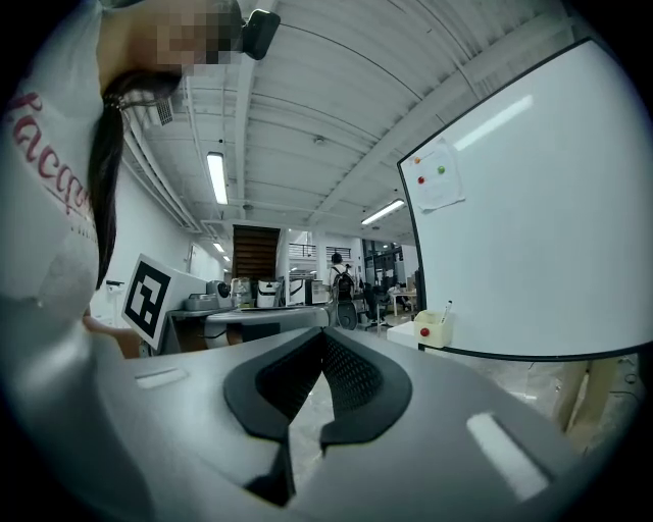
The extra depth of the surface at (357,202) over the surface at (452,323) is 2.69 m.
The extra depth of the surface at (374,248) over the marker at (447,307) is 4.10 m.
The extra depth of the surface at (352,202) over the surface at (308,188) is 0.49 m.
The extra depth of the surface at (254,125) over the surface at (414,203) is 0.71 m.
